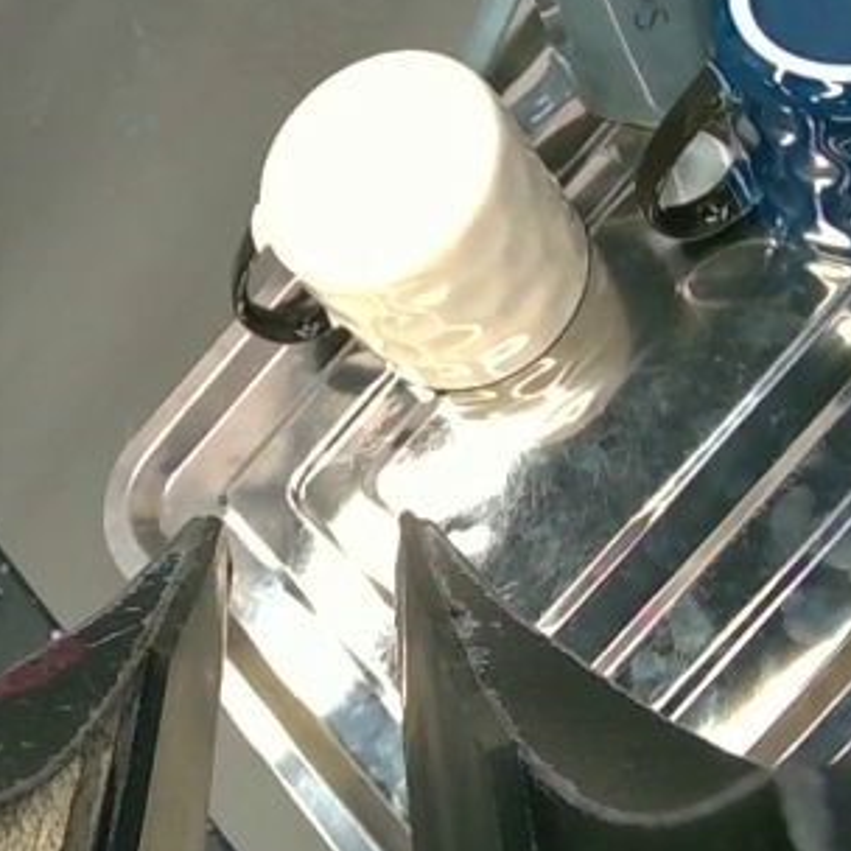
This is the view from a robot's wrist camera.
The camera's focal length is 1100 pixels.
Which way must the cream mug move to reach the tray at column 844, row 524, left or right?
right
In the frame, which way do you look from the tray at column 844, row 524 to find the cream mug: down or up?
up
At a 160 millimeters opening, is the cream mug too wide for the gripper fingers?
no
